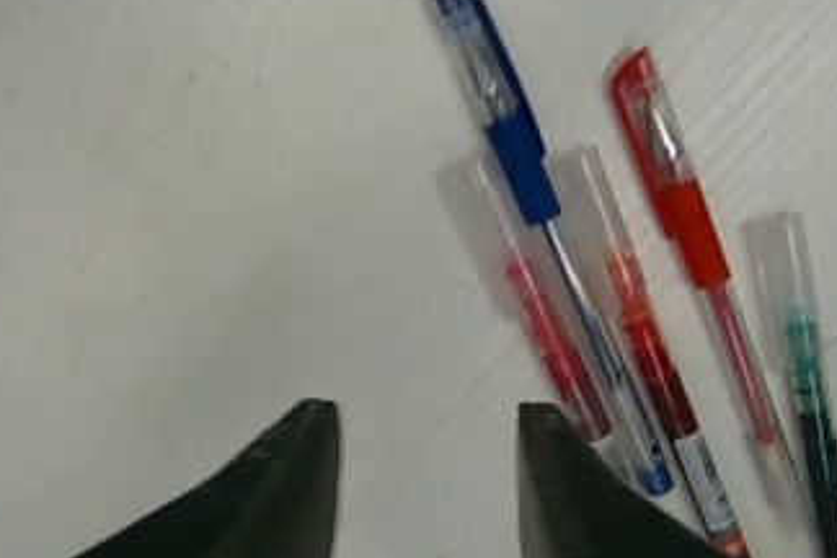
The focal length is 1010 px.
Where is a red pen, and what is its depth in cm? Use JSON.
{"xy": [649, 125], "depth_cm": 26.5}
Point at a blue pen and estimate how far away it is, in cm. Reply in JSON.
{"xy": [505, 120], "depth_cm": 25.8}
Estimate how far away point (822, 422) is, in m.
0.285
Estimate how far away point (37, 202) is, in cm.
25.1
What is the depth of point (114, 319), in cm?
25.9
